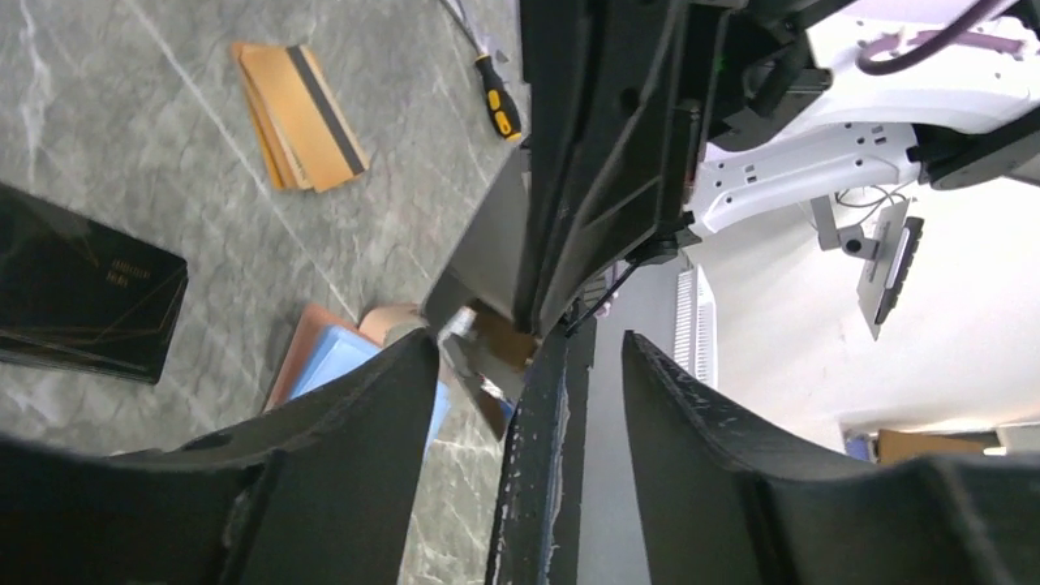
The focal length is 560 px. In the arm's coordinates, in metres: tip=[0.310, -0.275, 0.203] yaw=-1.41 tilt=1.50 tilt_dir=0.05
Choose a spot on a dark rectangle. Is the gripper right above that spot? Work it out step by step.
Dark rectangle: pixel (94, 285)
Where the gripper would land: (160, 441)
Gap right in the image: about -0.049 m
Gap up in the image: about 0.049 m
Image right, in the arm's axes = (cos(yaw), sin(yaw)) = (cos(-1.41), sin(-1.41)) = (0.160, -0.987)
Image up, in the arm's axes = (-sin(yaw), cos(yaw)) = (0.987, 0.160)
Move = gap right * image right + gap up * image up = -0.049 * (0.160, -0.987) + 0.049 * (0.987, 0.160) = (0.041, 0.056) m
Goal = tip + move = (0.310, -0.275) + (0.041, 0.056) = (0.351, -0.219) m
Length of the move = sqrt(0.041^2 + 0.056^2) = 0.069 m
Lined up (within 0.02 m)? 0.069 >= 0.02, so no
